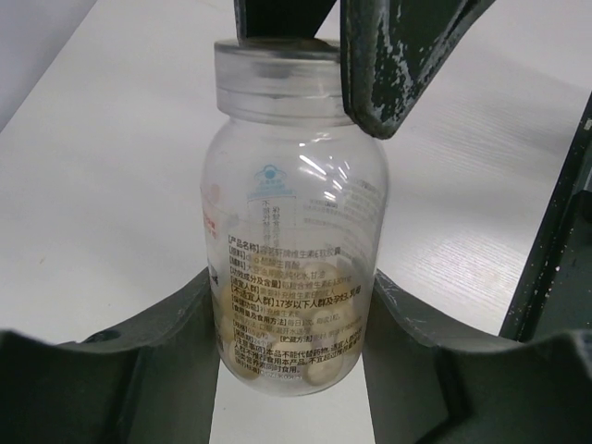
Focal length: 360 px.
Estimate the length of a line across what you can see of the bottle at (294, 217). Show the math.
Physical span ≈ 4.8 cm
Opposite edges: (203, 217), (382, 217)
Apparent span = 382 - 203 = 179 px
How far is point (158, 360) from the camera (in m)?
0.076
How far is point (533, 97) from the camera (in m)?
0.441
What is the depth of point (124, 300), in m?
0.433
